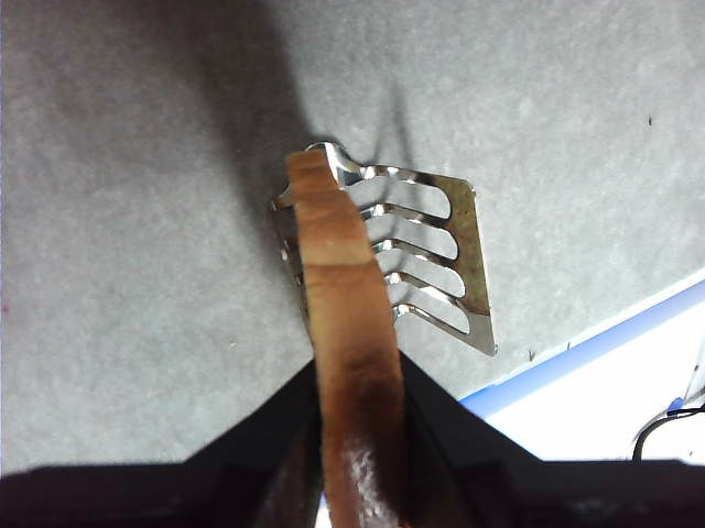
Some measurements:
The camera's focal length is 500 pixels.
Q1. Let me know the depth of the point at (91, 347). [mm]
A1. Around 203 mm

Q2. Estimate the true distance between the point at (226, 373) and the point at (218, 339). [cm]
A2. Around 1.8 cm

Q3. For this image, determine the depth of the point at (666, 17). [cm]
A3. Around 29.0 cm

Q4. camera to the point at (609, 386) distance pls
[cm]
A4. Around 37.3 cm

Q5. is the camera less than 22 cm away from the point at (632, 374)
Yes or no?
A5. No

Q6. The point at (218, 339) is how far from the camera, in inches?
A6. Around 8.9 in

